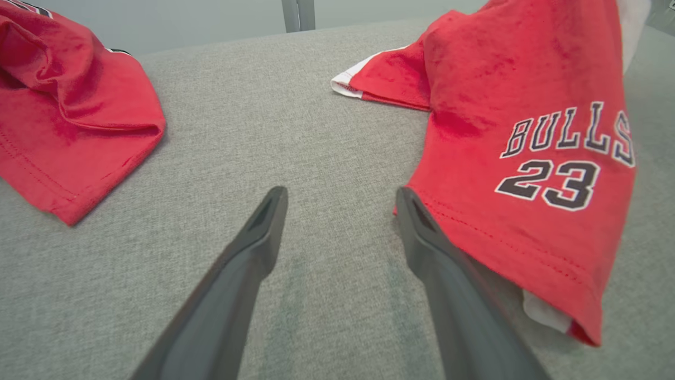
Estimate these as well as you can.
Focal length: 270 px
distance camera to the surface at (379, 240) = 14.2 cm
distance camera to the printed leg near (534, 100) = 15.6 cm
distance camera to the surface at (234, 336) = 6.6 cm
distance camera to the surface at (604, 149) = 12.2 cm
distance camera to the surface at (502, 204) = 13.4 cm
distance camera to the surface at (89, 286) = 12.6 cm
